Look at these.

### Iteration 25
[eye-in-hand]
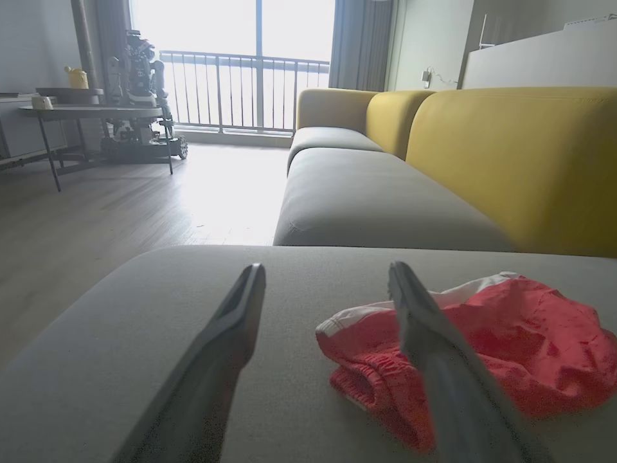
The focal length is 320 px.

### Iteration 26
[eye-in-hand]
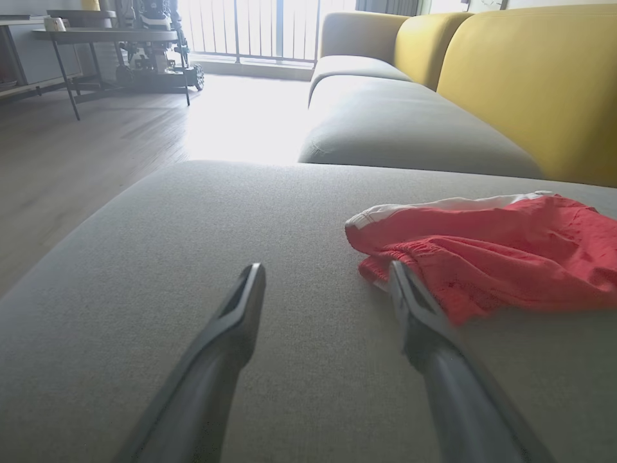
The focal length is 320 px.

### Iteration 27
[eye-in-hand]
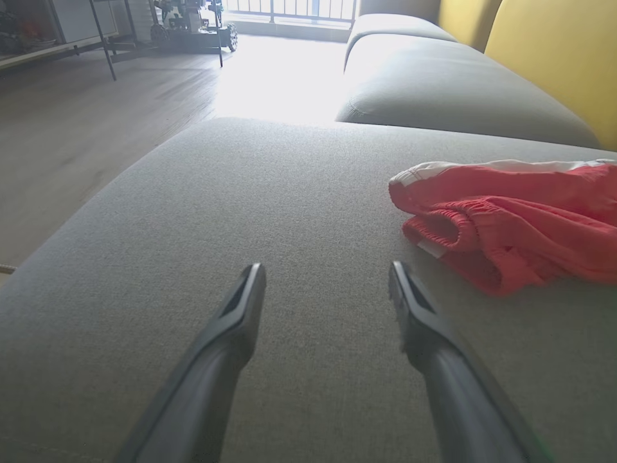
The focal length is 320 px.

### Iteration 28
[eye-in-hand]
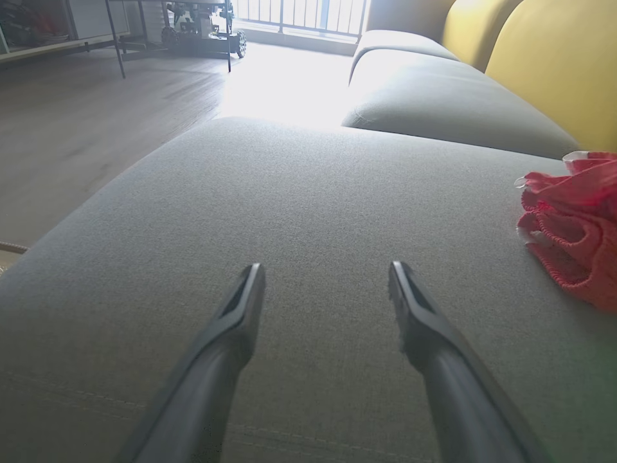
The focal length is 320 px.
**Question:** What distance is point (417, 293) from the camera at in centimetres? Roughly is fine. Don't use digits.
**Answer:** eight centimetres

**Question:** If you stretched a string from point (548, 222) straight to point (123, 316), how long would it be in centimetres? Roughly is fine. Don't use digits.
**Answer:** thirty-four centimetres

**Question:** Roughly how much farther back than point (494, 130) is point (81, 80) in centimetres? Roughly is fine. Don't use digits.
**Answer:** one hundred six centimetres

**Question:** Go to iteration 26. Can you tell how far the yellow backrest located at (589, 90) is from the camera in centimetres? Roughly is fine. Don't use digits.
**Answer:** fifty-nine centimetres

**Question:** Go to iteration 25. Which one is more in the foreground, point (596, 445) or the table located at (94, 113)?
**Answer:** point (596, 445)

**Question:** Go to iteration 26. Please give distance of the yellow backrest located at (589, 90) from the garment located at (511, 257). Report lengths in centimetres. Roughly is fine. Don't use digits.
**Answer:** sixty-three centimetres

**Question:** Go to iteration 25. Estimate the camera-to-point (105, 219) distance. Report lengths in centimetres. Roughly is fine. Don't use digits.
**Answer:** one hundred forty-eight centimetres

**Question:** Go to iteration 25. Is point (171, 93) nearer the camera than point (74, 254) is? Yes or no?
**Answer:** no

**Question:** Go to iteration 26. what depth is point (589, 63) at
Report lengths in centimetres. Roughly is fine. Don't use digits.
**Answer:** fifty-nine centimetres

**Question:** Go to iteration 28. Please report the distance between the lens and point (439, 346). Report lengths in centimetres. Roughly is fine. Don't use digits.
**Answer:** seven centimetres

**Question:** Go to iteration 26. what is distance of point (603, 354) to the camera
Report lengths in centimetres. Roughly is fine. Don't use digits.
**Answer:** twenty-two centimetres

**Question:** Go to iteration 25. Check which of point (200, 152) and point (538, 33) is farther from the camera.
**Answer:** point (200, 152)

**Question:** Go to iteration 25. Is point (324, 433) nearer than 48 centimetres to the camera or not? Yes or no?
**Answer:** yes

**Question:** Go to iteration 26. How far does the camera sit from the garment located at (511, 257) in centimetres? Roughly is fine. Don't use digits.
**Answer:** twenty-three centimetres

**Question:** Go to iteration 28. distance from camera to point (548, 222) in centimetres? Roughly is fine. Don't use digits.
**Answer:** twenty-five centimetres

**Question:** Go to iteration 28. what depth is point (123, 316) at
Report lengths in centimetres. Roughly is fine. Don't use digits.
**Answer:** twenty-two centimetres

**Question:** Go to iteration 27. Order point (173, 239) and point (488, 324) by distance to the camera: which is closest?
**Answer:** point (488, 324)

